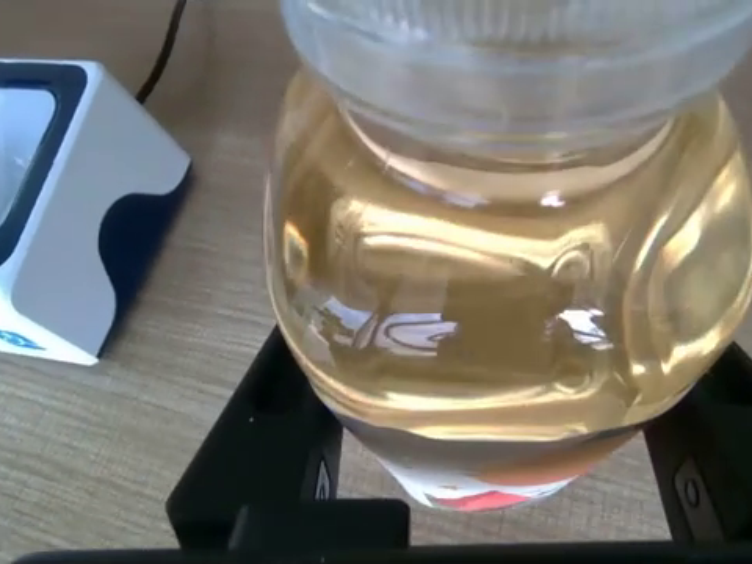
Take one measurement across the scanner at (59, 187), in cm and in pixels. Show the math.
Actual size: about 12.0 cm
Endpoints: (52, 359), (65, 60)
Size in pixels = sqrt((65 - 52)^2 + (359 - 60)^2) = 299 px
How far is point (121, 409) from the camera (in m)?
0.21
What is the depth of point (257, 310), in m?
0.22
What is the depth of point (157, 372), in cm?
21.4
